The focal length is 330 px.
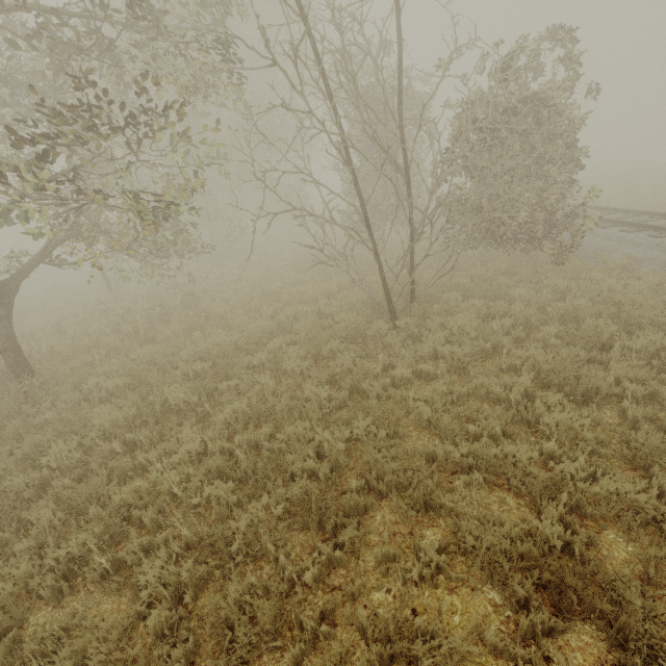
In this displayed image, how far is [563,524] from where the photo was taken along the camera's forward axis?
3.53 meters

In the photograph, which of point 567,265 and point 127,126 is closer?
point 127,126

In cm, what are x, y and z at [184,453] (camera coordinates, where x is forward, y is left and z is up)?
(488, 217, -176)

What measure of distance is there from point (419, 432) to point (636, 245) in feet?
32.5

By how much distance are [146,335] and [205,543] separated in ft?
23.2

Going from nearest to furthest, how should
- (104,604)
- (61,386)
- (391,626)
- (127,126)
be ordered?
(391,626) < (104,604) < (127,126) < (61,386)

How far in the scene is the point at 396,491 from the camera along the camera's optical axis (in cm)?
427

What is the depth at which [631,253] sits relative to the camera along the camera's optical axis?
345 inches

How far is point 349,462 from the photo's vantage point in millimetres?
4375

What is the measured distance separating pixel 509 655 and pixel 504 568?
0.58 metres

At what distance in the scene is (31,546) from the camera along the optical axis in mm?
4031

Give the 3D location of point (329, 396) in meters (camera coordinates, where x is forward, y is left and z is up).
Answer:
(5.89, 0.06, -1.13)

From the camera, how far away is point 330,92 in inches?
224

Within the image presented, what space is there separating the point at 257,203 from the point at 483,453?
824 inches

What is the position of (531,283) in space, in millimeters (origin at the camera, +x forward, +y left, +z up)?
(9742, -5800, 1446)

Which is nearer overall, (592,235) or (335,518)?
(335,518)

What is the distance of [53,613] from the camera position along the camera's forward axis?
3566mm

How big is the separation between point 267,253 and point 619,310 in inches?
607

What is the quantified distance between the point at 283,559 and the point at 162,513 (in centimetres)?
202

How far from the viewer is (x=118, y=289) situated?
14008mm

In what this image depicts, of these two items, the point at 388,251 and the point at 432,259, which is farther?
the point at 388,251

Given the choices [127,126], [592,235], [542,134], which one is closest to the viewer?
[127,126]

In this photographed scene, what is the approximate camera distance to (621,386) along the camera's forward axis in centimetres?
509
